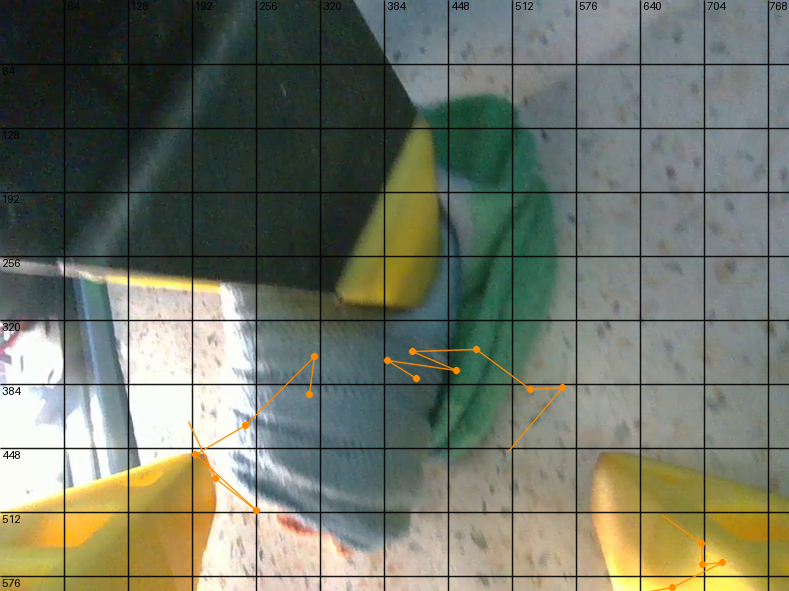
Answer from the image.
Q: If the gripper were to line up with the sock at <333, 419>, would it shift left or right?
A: left
